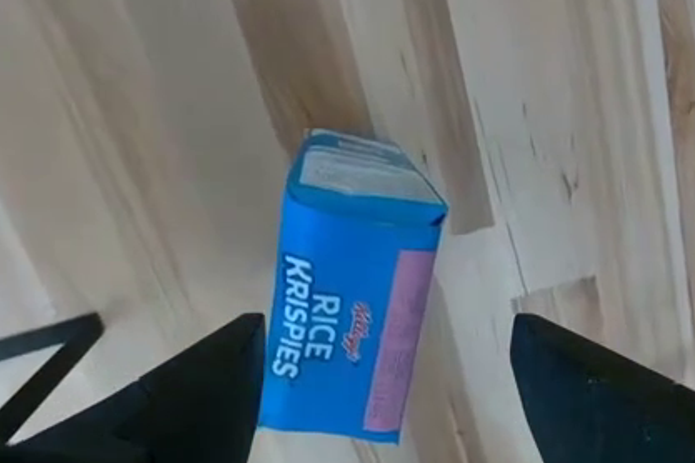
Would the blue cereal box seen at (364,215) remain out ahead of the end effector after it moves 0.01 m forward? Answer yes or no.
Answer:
yes
